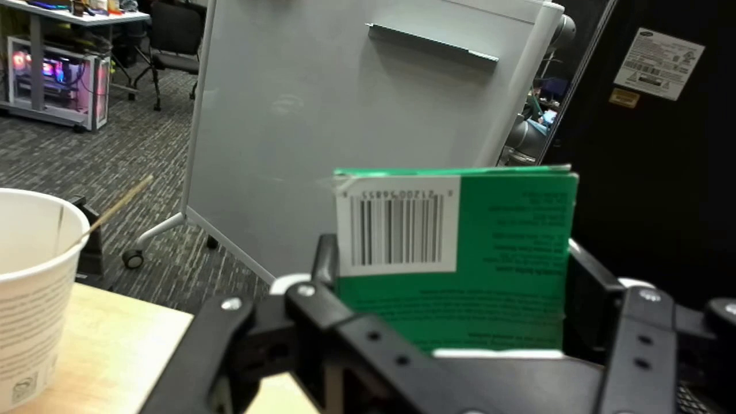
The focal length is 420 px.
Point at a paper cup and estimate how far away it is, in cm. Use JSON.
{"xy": [32, 322], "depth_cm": 22.0}
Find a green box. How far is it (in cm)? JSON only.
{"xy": [512, 230], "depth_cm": 14.5}
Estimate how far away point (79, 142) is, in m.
2.816
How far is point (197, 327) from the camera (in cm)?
9.9
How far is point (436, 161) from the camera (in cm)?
111.5
